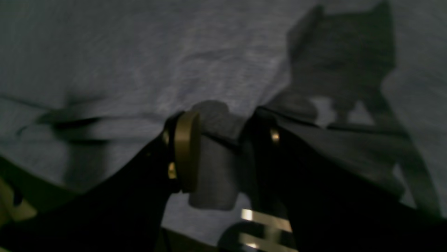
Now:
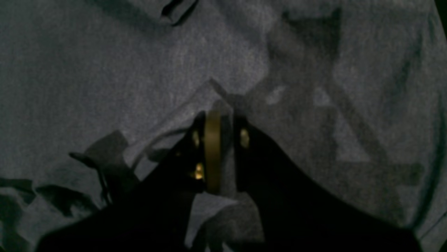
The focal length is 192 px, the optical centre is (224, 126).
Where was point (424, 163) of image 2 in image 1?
out of view
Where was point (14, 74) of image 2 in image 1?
out of view
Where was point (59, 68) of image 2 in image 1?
out of view
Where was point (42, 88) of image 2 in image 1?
out of view
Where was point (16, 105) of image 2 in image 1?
out of view
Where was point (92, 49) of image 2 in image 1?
out of view
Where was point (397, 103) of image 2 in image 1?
out of view
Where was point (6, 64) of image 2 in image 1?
out of view
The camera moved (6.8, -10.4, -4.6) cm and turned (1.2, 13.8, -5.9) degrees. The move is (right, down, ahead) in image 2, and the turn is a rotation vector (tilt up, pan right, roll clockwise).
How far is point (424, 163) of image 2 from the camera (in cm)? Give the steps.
Same point in image 1: out of view, so can't triangulate
Depth by eye: about 11.4 cm
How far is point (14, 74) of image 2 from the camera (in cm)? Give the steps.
Same point in image 1: out of view, so can't triangulate
Depth by eye: about 17.6 cm
